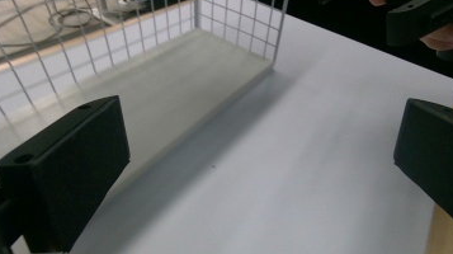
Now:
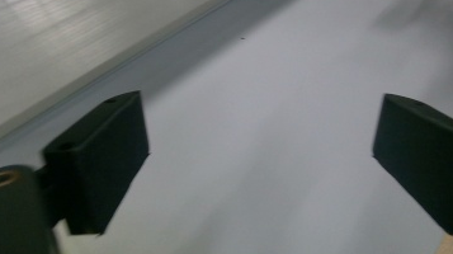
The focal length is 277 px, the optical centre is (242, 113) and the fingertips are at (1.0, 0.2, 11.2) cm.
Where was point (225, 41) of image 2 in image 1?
[198, 170]
